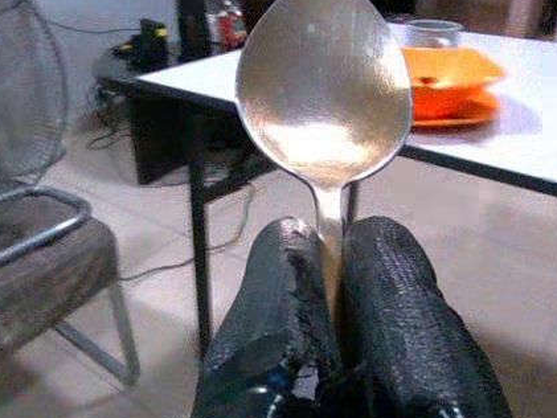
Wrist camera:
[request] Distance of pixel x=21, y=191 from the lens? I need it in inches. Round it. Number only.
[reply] 39
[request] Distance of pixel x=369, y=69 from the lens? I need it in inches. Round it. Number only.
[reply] 5
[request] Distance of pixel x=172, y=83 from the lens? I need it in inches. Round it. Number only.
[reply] 29
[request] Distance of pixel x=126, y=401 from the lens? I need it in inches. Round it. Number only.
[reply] 43
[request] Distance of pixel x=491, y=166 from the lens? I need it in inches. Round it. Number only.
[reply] 20
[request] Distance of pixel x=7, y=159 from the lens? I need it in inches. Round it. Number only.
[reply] 36
